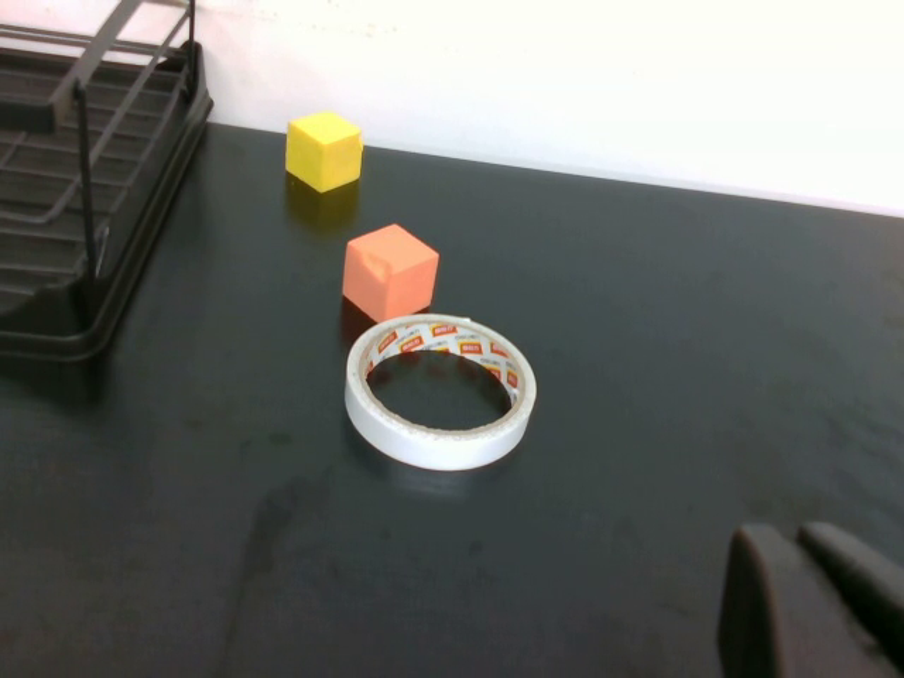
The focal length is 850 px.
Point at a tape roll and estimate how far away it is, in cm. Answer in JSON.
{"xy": [413, 444], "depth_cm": 38.0}
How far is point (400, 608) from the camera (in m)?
0.333
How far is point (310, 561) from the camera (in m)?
0.342
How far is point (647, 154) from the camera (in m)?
0.639
